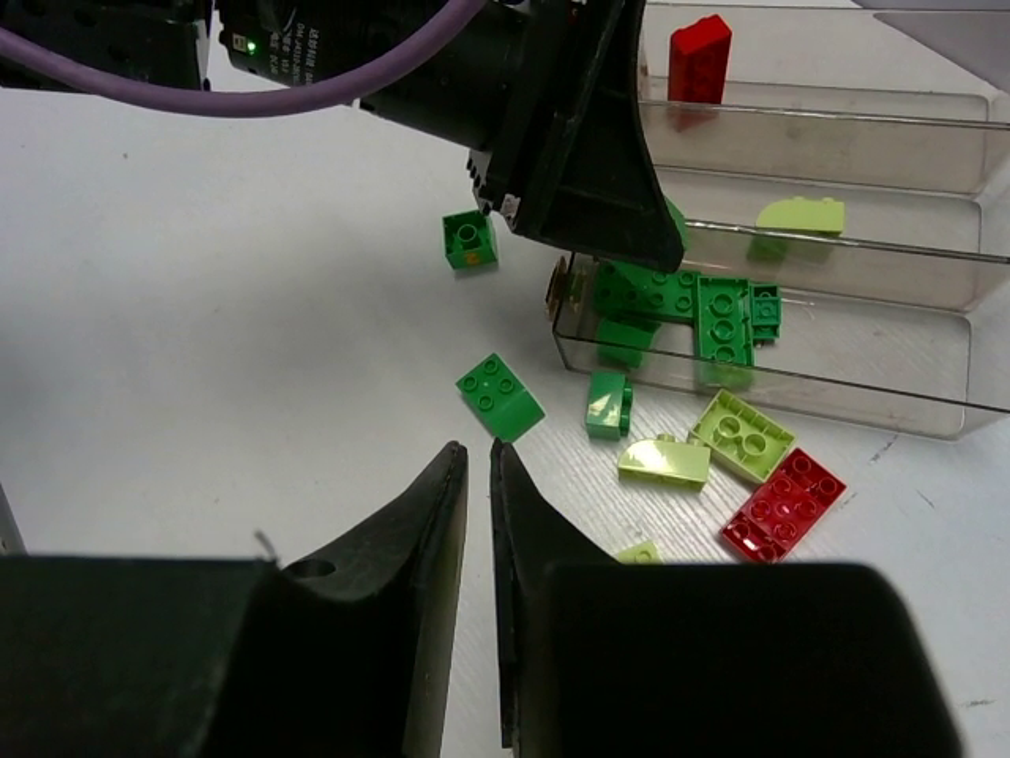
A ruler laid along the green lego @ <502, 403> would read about 4.9 cm.
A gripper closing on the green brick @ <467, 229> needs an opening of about 3.3 cm.
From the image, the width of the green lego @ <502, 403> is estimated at 3.3 cm.
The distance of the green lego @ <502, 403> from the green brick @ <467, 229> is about 12.6 cm.
